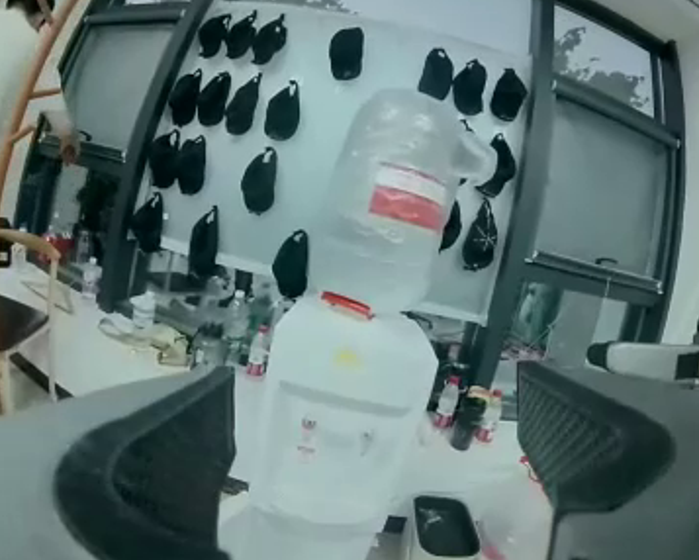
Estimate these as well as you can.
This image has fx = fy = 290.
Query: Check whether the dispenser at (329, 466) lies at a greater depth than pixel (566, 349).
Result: no
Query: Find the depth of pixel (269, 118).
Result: Looks like 108 centimeters.
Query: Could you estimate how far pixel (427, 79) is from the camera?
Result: Estimated at 101 centimeters.
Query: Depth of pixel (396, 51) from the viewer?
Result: Approximately 102 centimeters.
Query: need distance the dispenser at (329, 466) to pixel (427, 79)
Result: Roughly 134 centimeters.
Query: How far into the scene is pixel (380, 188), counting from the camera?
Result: Depth: 50 centimeters.
